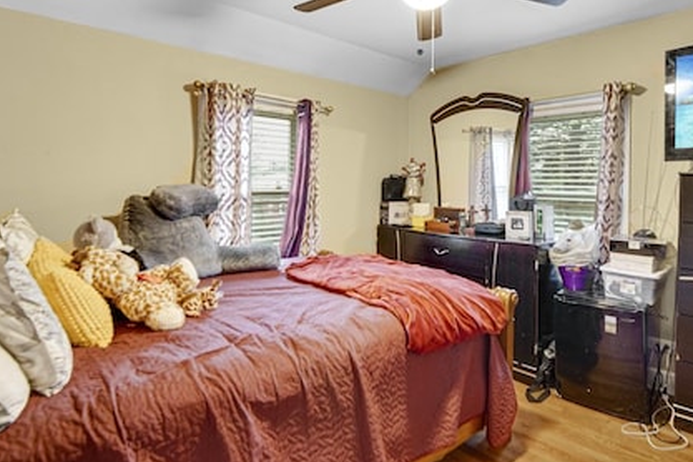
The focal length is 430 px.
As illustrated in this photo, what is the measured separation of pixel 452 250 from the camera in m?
3.48

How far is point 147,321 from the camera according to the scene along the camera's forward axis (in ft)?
5.79

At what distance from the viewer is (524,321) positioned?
3.03 metres

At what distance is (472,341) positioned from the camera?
2070 millimetres

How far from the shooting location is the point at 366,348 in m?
1.68

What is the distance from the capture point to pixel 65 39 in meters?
2.62

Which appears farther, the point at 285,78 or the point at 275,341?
the point at 285,78

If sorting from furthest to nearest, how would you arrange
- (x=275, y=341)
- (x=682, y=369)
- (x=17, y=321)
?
(x=682, y=369) → (x=275, y=341) → (x=17, y=321)

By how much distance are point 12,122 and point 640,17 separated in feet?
13.1

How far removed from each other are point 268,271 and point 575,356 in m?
2.06

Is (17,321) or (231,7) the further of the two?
(231,7)

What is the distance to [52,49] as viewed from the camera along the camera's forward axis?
2.59 m

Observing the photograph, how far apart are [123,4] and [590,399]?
12.3 ft

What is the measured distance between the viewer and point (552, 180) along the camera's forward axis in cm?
339

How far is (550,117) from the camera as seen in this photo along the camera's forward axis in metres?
3.29

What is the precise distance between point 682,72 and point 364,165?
2616mm

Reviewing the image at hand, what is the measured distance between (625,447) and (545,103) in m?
2.40

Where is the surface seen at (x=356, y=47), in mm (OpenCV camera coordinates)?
(100, -1579, 3538)

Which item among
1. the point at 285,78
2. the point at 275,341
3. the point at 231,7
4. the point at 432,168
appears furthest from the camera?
the point at 432,168

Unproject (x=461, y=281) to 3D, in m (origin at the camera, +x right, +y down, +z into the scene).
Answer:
(0.63, 0.26, 2.30)

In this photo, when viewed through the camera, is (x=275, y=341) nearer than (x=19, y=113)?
Yes

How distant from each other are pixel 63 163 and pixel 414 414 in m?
2.46

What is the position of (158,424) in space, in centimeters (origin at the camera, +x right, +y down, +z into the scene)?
(-49, 50, 124)
